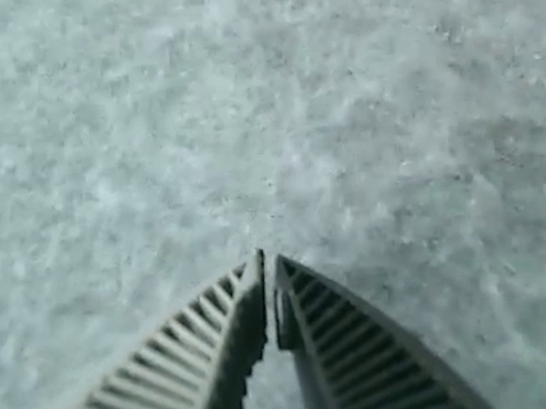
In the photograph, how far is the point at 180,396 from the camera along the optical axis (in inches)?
3.56

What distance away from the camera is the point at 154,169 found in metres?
0.179

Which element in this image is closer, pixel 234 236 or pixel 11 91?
pixel 234 236

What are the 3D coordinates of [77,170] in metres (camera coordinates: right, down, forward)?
(-0.057, -0.010, 0.184)

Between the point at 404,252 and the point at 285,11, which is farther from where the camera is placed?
the point at 285,11

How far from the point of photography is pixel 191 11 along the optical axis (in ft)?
0.636

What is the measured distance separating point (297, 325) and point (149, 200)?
82 millimetres

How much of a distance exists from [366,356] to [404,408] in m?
0.012

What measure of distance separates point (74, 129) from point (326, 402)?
13.1 cm

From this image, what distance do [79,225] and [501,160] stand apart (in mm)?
119

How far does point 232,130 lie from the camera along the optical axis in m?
0.178

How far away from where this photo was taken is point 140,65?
191 mm

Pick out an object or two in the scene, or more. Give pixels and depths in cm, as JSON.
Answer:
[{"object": "grey counter", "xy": [301, 52], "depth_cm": 18.2}]

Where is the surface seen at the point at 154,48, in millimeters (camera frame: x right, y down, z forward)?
(-37, -49, 192)

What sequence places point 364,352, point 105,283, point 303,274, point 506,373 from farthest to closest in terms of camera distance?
1. point 105,283
2. point 506,373
3. point 303,274
4. point 364,352

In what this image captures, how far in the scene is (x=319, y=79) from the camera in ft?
0.584

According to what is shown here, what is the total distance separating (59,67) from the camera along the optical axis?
197mm

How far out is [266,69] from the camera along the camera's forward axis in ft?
0.599
